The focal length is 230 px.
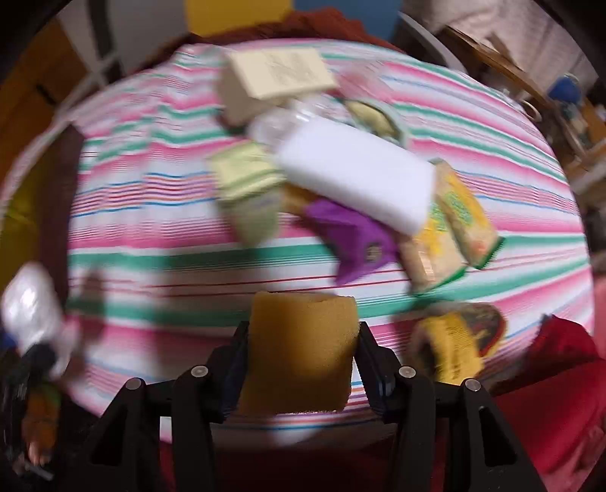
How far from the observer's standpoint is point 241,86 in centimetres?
14.3

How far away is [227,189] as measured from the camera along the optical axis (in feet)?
0.357

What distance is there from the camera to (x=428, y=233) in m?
0.149

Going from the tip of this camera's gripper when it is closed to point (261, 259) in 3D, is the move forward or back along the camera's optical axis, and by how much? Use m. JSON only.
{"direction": "forward", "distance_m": 0.038}

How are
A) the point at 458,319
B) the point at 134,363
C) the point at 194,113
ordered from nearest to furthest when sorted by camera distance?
the point at 458,319 → the point at 134,363 → the point at 194,113

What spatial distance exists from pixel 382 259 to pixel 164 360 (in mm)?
179

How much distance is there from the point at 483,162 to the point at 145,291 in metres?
0.387

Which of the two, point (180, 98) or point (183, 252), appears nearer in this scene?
point (183, 252)

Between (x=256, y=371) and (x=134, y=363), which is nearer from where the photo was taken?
(x=256, y=371)

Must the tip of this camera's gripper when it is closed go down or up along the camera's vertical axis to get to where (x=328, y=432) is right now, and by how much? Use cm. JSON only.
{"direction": "down", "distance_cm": 8.3}

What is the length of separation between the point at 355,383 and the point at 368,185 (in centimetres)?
12.9

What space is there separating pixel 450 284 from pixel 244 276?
0.538ft

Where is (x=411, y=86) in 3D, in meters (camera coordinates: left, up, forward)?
(-0.157, 0.255, 0.231)

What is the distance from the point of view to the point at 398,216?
0.408 ft

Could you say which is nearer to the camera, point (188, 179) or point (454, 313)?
point (454, 313)

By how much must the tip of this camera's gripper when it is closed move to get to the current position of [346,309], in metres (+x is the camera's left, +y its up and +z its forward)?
(-0.019, 0.017, -0.026)

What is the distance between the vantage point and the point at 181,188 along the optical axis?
0.183m

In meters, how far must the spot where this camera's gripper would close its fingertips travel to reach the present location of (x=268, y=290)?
0.045

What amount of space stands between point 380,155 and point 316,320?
0.339 feet

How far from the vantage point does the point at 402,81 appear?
23.2cm

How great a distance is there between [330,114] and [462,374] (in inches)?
8.76

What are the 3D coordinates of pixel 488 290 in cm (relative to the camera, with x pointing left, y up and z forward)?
(-17.1, -2.4, 16.2)

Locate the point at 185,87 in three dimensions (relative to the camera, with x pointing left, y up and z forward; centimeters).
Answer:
(15.9, 24.4, 21.9)

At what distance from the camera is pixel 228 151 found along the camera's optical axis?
111 mm

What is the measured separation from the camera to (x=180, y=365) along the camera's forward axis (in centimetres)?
14.4

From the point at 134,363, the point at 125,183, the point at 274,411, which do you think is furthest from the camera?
the point at 125,183

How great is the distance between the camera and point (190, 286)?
0.160 m
